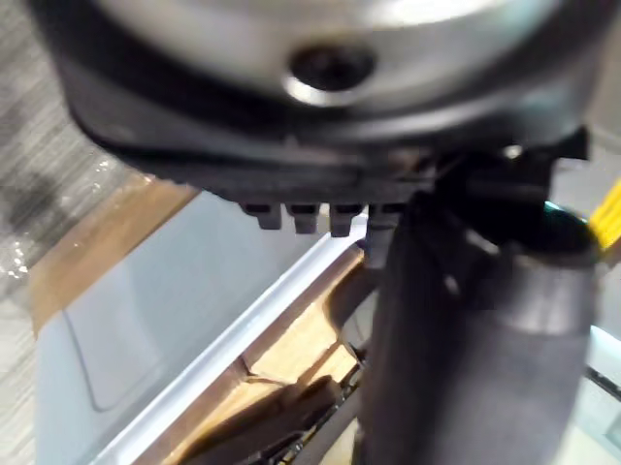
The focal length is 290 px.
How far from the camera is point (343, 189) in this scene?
6.7 cm

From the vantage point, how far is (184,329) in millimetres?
348

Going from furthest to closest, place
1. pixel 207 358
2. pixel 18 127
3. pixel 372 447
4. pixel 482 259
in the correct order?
pixel 18 127 > pixel 207 358 > pixel 372 447 > pixel 482 259

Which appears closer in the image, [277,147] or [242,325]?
[277,147]

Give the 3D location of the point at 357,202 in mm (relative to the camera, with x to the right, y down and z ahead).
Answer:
(9, -12, 76)

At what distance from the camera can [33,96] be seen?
50.9cm

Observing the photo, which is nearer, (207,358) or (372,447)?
(372,447)

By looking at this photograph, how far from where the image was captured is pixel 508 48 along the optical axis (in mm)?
42

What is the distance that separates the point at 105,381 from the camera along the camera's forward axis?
36.7cm

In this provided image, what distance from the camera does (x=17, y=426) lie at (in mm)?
896

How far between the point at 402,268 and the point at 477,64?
35 mm

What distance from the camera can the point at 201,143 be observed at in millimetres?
51

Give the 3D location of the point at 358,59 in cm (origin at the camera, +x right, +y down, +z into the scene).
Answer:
(0.5, -2.9, 4.4)

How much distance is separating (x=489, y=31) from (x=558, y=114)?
19mm

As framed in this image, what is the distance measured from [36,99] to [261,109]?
2.414 ft

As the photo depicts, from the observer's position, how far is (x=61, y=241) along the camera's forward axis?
60.4cm

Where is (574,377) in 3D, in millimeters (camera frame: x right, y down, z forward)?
(38, 20, 43)

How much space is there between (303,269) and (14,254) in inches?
28.93

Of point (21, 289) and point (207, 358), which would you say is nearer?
point (207, 358)

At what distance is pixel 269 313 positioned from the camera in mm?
328

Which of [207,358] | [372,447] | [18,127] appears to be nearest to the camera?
[372,447]

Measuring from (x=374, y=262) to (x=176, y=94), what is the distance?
0.269ft

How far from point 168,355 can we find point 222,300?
87mm
